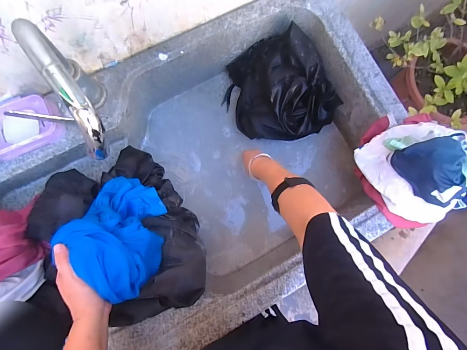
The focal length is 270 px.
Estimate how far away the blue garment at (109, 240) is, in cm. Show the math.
Edges: (79, 277), (160, 197)
Real size: about 17.7 cm
Apparent size = sqrt((160 - 79)^2 + (277 - 197)^2) = 114 px
Depth = focal length * real size / apparent size = 270 * 17.7 / 114 = 41.9 cm
